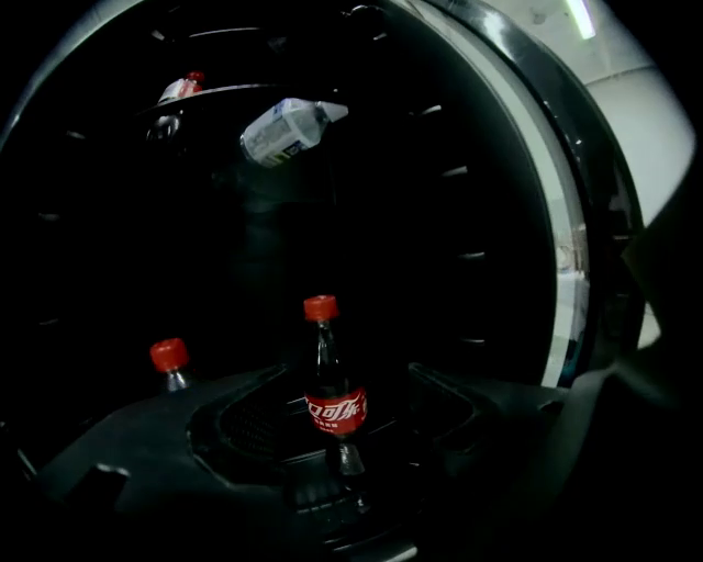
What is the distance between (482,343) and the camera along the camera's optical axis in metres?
0.119

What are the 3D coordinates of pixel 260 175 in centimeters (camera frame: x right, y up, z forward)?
(-17.2, 20.8, 25.9)

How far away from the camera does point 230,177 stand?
23.3cm

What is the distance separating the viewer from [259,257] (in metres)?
0.280

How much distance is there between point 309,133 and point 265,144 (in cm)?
5.2

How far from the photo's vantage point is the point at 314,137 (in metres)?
0.151

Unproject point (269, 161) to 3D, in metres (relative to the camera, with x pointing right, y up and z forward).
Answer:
(-0.100, 0.151, 0.165)

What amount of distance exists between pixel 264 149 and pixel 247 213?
0.148 metres

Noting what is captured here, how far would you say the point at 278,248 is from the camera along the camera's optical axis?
292 millimetres

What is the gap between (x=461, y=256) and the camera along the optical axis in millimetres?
122

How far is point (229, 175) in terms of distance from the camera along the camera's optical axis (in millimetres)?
232

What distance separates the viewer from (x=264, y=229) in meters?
0.278

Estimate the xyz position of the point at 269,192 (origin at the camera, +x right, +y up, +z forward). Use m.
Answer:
(-0.154, 0.173, 0.271)

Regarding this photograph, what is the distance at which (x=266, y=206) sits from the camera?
0.897 ft
